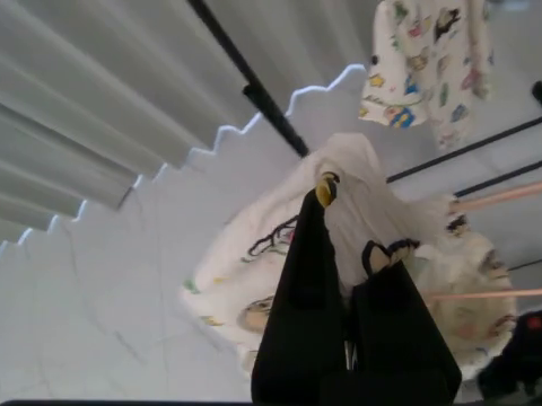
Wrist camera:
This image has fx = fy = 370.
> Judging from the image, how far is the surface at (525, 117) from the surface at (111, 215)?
Approximately 1.76 meters
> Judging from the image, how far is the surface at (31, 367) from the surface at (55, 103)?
Approximately 1.19 meters
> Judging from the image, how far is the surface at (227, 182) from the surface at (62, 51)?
Approximately 0.71 meters
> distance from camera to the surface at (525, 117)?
Approximately 1.12 meters
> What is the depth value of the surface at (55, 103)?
Approximately 1.30 meters
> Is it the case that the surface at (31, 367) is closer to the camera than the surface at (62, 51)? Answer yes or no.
No
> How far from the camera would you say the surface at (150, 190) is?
Approximately 1.75 meters
